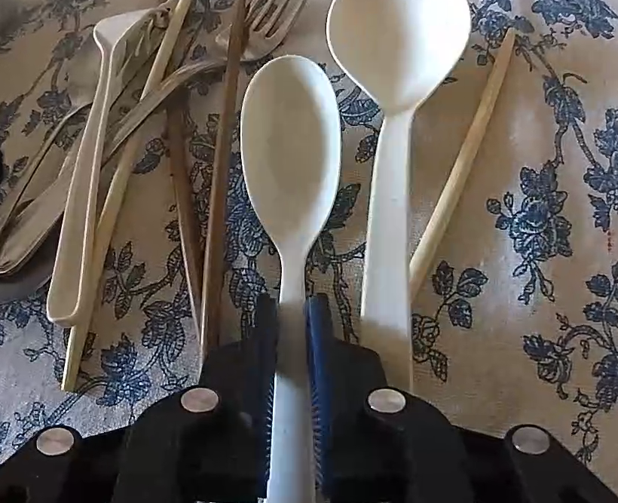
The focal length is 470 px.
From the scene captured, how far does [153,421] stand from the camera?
73 millimetres

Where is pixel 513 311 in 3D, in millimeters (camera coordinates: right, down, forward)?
(61, 19, 128)

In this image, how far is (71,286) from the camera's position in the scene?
134mm

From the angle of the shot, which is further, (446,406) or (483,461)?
(446,406)

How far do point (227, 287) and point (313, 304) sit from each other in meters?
0.034

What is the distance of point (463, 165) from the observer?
0.146 meters

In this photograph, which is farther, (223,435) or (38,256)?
(38,256)

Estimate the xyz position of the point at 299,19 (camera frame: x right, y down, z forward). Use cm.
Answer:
(-0.4, -10.0, 18.4)

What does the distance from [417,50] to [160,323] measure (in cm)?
12.6

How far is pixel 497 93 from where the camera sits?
0.157m

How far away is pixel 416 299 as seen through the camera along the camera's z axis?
0.133m

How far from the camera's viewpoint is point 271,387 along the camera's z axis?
0.293 ft

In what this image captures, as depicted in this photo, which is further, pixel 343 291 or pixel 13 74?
pixel 13 74

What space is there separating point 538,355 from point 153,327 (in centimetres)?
11.5

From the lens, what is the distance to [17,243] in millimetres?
144

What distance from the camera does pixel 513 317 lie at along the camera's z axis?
0.418ft

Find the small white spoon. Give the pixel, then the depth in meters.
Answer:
[292, 148], 0.144 meters

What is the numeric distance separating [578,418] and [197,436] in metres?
0.106
